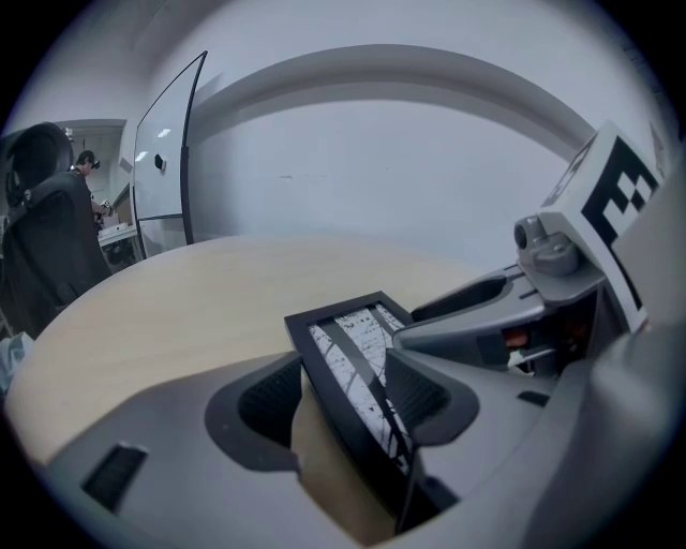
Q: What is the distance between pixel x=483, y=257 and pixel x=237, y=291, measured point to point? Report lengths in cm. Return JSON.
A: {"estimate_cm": 86.4}
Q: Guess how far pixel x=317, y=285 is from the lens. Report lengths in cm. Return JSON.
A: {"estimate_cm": 28.1}
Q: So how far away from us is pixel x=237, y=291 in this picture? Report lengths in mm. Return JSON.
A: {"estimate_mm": 244}
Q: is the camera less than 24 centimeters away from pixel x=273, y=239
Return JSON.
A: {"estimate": false}
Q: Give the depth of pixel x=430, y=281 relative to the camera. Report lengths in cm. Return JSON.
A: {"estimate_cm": 34.3}
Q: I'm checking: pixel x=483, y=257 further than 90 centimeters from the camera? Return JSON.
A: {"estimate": false}
